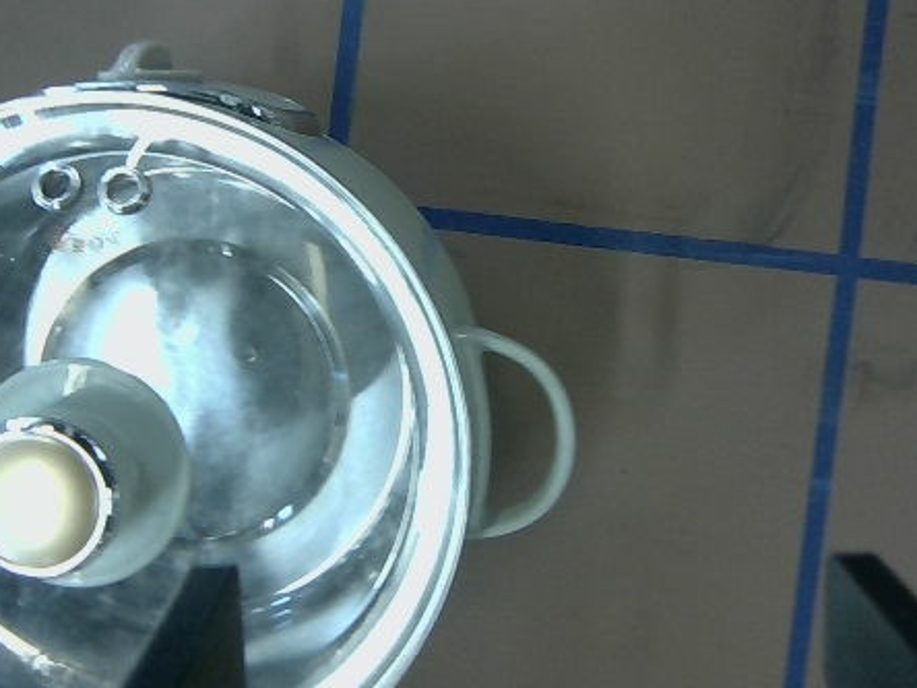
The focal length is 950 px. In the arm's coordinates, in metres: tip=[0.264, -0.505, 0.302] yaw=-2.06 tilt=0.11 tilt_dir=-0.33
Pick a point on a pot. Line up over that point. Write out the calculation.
Pot: at (131, 344)
Where the gripper would land: (494, 356)
Offset right in the image ≈ -0.144 m
Offset up in the image ≈ 0.017 m
Image right, in the arm's axes = (cos(yaw), sin(yaw)) = (cos(-2.06), sin(-2.06)) = (-0.470, -0.883)
Image up, in the arm's axes = (-sin(yaw), cos(yaw)) = (0.883, -0.470)
Move = offset right * image right + offset up * image up = -0.144 * (-0.470, -0.883) + 0.017 * (0.883, -0.470) = (0.083, 0.119) m
Target = tip + move = (0.264, -0.505) + (0.083, 0.119) = (0.347, -0.386) m
Length of the move = sqrt(0.083^2 + 0.119^2) = 0.145 m
Already lined up (within 0.02 m)? 0.145 >= 0.02, so no
